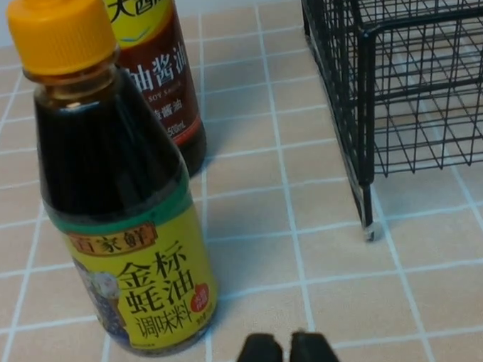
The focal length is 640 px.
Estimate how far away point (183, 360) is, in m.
0.279
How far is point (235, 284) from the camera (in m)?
0.309
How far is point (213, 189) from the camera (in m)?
0.366
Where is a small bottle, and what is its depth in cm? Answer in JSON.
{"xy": [113, 171], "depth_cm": 21.8}
